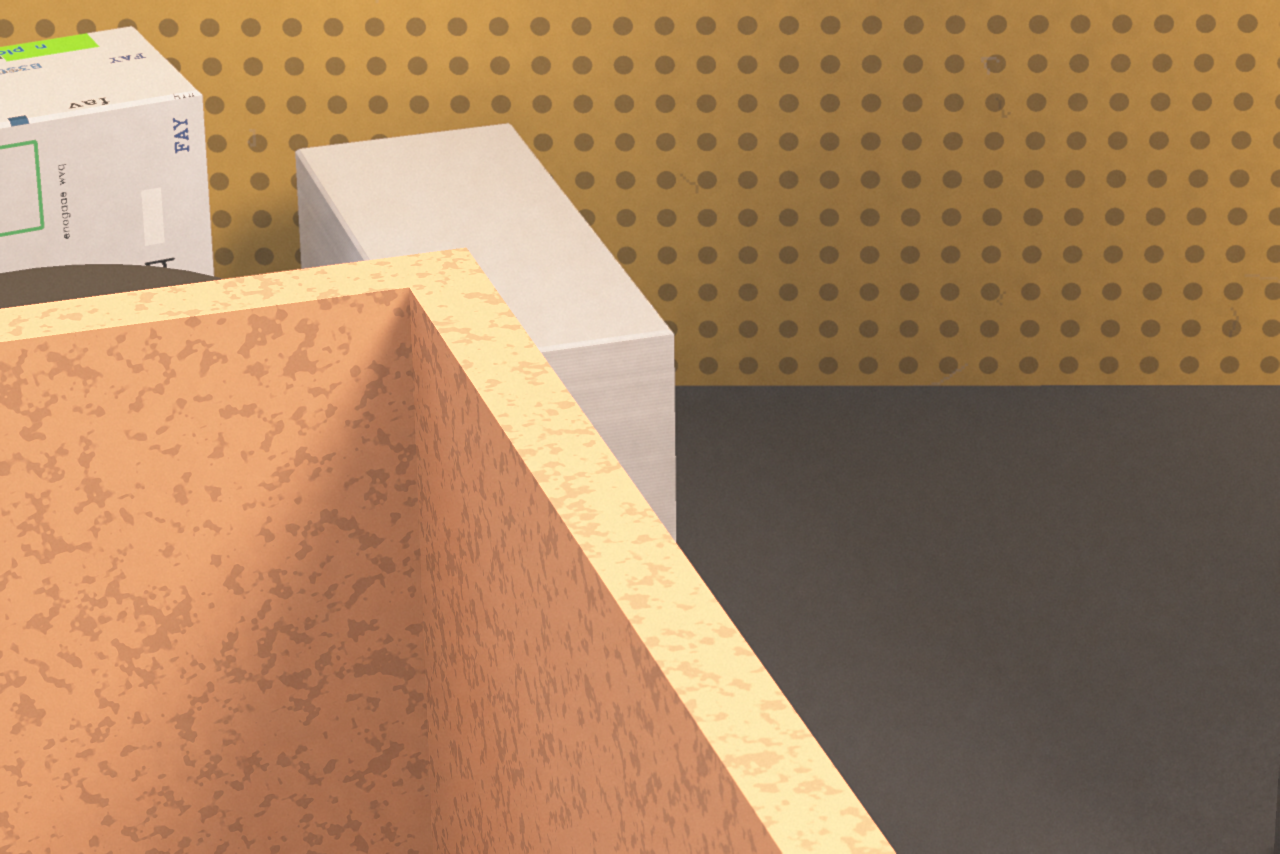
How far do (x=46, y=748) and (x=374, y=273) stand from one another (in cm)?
6.6

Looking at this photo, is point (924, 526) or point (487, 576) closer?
point (487, 576)

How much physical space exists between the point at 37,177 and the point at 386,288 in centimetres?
29.6

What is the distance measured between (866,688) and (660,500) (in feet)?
0.162

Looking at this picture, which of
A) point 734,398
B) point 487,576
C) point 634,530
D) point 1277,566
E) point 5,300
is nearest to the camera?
point 634,530

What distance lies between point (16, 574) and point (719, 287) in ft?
1.260

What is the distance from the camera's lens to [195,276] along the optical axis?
2.079 ft

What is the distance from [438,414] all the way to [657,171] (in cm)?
37.1

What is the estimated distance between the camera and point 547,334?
707 millimetres

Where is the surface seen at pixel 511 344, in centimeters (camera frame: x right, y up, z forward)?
(-1.4, 0.9, 44.0)

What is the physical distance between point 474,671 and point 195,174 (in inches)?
12.46

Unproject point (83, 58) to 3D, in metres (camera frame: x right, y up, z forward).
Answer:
(-0.104, 0.069, 0.761)

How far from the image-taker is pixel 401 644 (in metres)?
0.473

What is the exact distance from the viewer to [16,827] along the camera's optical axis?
0.467 meters

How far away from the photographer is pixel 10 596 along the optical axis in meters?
0.455

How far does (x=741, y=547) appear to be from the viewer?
76.9 centimetres

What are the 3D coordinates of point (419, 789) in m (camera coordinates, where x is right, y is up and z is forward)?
(-0.026, -0.043, 0.482)

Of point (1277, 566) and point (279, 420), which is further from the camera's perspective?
point (1277, 566)

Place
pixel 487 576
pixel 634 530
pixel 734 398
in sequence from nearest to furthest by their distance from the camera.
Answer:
pixel 634 530 → pixel 487 576 → pixel 734 398

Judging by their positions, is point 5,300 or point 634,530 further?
point 5,300

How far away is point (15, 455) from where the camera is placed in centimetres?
44.8

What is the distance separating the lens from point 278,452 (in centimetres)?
45.8

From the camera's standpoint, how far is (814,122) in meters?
0.810
